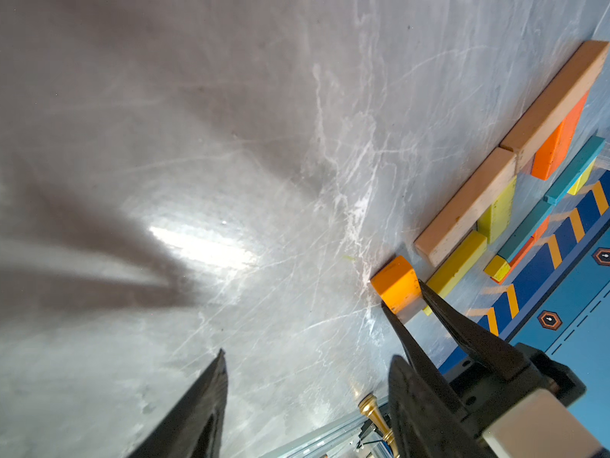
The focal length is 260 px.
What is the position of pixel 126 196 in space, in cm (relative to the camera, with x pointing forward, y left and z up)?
(7.0, 4.8, 0.8)

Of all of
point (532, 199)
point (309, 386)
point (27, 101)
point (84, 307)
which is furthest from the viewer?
point (532, 199)

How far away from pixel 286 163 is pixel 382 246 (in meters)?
0.10

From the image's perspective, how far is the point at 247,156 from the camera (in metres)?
0.08

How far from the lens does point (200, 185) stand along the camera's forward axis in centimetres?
7.9

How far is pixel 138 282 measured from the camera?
8.4 cm

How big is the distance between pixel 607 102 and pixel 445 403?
379 millimetres

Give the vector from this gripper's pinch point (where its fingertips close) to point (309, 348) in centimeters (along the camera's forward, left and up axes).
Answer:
(8.6, -0.1, -3.0)

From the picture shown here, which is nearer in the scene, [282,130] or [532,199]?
[282,130]

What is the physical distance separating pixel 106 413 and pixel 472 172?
241 mm

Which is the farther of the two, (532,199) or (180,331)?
(532,199)

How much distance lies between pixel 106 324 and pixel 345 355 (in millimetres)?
194

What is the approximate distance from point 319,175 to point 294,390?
173 mm

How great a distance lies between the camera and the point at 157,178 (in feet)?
0.23

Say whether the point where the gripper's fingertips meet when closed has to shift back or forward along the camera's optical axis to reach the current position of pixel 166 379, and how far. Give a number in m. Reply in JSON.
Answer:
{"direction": "forward", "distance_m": 0.020}

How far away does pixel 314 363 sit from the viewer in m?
0.20

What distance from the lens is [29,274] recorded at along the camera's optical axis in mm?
67

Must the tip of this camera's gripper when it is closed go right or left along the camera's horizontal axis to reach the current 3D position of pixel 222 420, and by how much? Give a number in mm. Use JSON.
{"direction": "left", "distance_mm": 31}

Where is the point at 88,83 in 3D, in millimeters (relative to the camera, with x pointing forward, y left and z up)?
(54, 46, 29)

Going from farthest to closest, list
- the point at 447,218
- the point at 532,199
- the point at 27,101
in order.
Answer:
the point at 532,199 → the point at 447,218 → the point at 27,101

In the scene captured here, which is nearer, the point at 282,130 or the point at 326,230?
the point at 282,130

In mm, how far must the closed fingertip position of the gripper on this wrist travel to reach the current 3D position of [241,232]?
54

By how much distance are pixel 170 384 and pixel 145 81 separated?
0.12 metres

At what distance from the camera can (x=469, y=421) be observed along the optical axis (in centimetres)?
16.5

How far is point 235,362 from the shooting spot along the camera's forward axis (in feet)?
0.46

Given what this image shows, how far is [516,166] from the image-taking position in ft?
0.60

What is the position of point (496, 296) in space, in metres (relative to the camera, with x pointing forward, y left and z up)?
(0.624, -0.474, -0.155)
